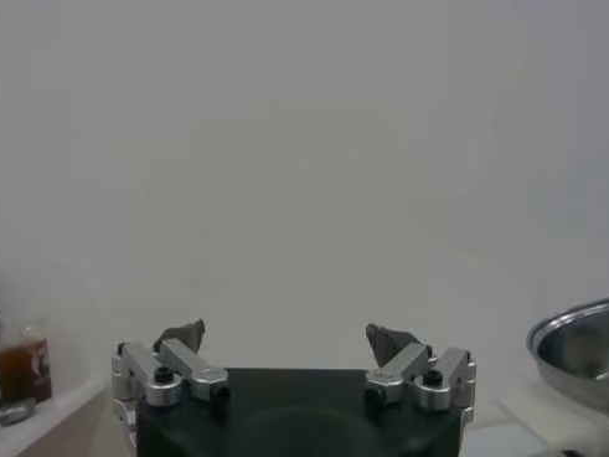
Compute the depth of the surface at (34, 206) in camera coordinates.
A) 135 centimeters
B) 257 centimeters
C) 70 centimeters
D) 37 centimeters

C

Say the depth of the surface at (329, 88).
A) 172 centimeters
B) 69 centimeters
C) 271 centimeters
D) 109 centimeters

B

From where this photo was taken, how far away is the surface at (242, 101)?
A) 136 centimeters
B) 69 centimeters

B

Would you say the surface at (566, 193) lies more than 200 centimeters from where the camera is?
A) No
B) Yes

A

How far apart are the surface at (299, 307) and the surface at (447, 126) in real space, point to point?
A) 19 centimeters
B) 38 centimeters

B

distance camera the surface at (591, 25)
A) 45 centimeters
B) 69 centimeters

B

